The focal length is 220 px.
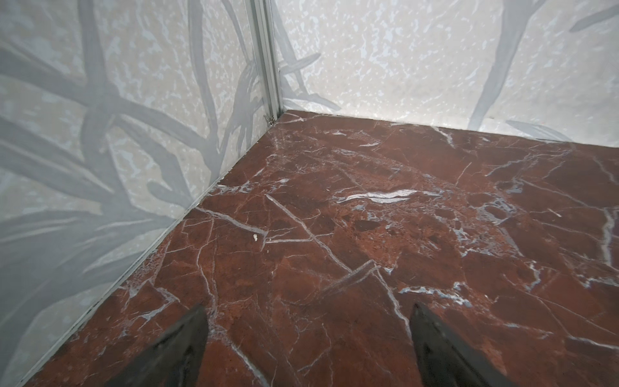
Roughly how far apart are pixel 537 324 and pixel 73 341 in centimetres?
36.6

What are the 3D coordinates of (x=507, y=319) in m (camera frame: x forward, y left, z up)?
(0.168, -0.155, -0.092)

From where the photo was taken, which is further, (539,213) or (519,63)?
(519,63)

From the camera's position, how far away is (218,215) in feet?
0.863

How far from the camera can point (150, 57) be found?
256 mm

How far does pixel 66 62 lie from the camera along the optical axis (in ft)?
0.636

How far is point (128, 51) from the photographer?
23.4cm

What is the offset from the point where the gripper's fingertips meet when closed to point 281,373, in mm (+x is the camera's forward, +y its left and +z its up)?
(60, 18, -69)

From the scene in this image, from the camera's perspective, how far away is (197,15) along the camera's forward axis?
0.985 feet

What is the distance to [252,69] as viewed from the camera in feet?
1.383

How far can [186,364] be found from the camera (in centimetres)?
8.1

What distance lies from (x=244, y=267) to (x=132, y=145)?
0.634 feet

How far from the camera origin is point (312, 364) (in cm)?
15.6

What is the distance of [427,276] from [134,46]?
0.374 metres

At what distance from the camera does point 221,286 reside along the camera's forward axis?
0.660ft

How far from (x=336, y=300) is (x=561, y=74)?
1.421 feet

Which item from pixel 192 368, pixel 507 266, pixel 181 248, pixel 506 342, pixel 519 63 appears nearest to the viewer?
pixel 192 368

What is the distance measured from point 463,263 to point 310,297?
14.4 cm

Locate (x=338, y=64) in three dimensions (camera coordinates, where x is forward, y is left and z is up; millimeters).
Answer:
(405, -56, 225)

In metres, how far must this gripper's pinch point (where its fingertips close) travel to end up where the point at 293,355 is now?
0.092

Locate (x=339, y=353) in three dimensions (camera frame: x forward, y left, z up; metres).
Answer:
(0.160, -0.023, -0.111)

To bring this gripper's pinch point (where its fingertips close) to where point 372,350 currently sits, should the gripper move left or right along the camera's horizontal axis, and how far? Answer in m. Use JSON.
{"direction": "right", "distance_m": 0.048}

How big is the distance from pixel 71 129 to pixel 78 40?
76 millimetres

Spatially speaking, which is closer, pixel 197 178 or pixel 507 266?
pixel 507 266

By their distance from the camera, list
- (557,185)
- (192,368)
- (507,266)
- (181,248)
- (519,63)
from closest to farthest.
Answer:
(192,368) → (507,266) → (181,248) → (557,185) → (519,63)

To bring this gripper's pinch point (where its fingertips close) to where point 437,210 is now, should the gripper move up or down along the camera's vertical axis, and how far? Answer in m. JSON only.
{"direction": "up", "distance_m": 0.032}

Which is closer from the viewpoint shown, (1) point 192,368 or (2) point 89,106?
(1) point 192,368
